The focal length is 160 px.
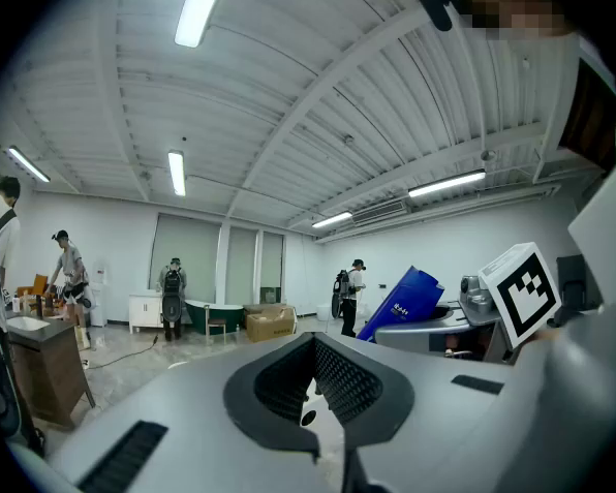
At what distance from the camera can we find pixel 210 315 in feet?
8.641

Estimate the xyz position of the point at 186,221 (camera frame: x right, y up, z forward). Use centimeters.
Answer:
(-300.2, 64.3, 332.3)

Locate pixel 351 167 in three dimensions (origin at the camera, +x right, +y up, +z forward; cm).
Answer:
(68.6, 124.7, 229.0)

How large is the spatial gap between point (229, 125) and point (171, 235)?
9.927 ft

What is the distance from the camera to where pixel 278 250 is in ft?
15.480

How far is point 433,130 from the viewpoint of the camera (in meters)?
1.360

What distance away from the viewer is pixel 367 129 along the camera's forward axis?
1580 mm

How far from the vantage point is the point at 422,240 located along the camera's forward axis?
3.187 metres

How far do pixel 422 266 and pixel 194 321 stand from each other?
5.054 m

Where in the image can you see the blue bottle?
(404, 300)

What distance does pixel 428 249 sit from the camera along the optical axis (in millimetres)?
3056

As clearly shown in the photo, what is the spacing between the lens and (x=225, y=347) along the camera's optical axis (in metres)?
2.214

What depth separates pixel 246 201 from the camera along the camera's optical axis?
3414mm

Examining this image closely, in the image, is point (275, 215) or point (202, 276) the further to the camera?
point (275, 215)

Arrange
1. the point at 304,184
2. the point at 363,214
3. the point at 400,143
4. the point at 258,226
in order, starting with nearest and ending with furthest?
the point at 400,143, the point at 304,184, the point at 363,214, the point at 258,226

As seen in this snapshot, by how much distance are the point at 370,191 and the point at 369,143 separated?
927 mm

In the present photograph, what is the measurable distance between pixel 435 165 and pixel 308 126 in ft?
5.958
